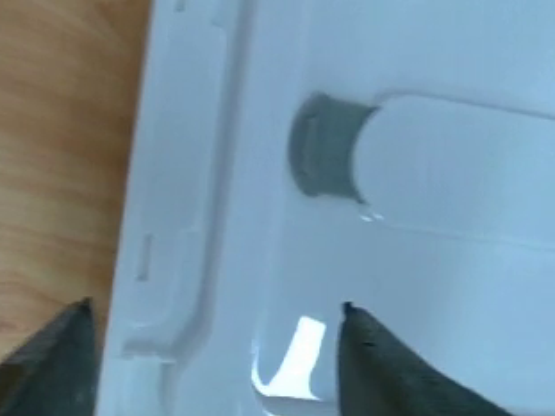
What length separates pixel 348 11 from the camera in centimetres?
22.0

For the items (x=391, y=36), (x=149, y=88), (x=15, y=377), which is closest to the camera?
(x=15, y=377)

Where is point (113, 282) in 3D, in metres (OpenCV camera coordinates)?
(-0.044, 0.020, 0.203)

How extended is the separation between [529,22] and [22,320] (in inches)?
6.66

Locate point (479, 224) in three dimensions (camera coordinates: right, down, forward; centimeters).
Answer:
(5.9, 0.5, 23.4)

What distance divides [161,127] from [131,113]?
0.043 feet

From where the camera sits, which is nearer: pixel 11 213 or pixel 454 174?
pixel 11 213

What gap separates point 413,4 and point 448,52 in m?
0.017

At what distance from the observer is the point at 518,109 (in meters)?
0.235

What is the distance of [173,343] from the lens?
0.209 m

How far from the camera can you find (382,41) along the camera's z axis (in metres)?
0.223

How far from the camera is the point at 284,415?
222mm

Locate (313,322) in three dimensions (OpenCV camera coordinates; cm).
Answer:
(1.0, 3.3, 22.4)

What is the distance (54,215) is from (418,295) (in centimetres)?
10.8

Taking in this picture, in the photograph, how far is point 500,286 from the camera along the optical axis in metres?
0.238

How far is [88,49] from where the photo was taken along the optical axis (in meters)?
0.206

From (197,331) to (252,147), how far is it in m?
0.053

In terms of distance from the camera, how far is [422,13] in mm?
225

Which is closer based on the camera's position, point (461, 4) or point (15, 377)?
point (15, 377)

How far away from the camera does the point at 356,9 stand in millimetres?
220

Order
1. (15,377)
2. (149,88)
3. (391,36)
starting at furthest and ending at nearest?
1. (391,36)
2. (149,88)
3. (15,377)

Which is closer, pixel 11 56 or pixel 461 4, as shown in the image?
pixel 11 56

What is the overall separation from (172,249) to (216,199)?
0.018m
